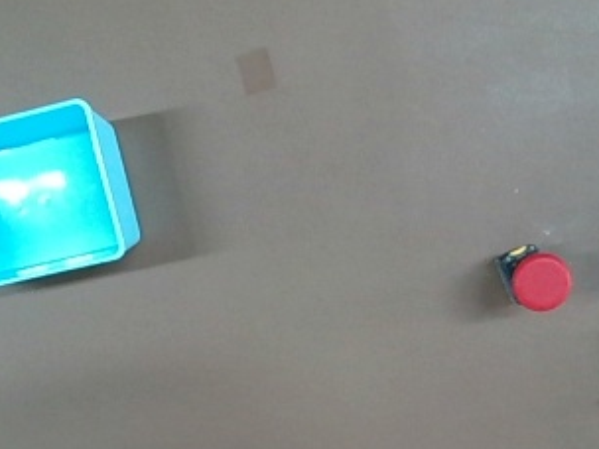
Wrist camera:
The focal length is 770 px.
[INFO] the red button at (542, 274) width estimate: 3.8 centimetres
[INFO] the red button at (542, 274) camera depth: 50.1 centimetres
